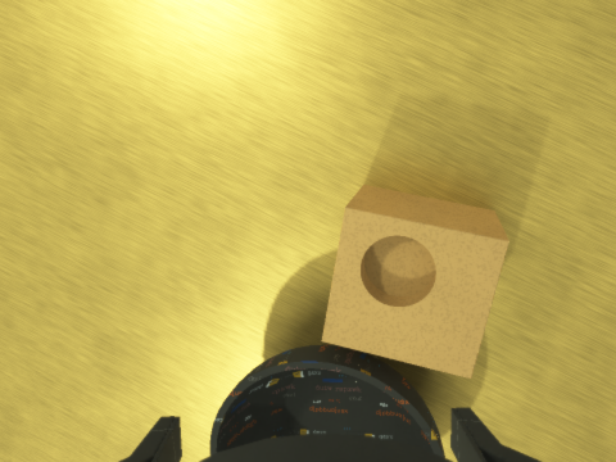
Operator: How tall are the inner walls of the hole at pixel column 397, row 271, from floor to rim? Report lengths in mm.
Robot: roughly 15 millimetres
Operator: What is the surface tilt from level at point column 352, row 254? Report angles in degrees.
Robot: roughly 0°
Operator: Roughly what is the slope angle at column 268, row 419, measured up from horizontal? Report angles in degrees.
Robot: roughly 49°
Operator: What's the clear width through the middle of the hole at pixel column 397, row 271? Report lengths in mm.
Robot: roughly 41 millimetres
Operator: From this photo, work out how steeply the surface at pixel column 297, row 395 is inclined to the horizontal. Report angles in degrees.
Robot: roughly 0°
